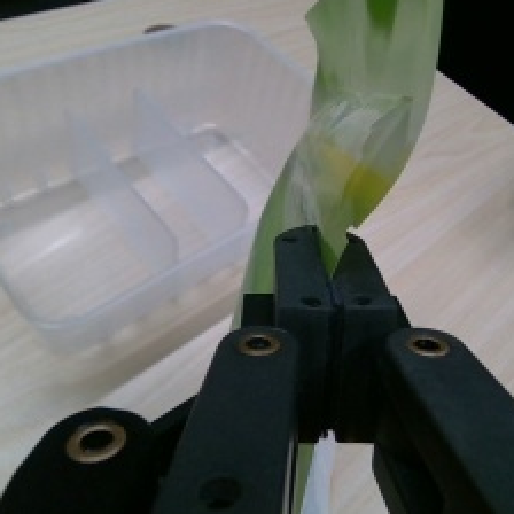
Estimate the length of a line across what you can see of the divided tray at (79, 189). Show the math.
Actual size ≈ 17.9 cm
Opposite edges: (89, 51), (160, 324)
Size in pixels = √((160 − 89)² + (324 − 51)²) = 282 px
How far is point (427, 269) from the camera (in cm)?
39.3
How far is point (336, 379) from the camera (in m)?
0.09
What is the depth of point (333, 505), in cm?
27.6
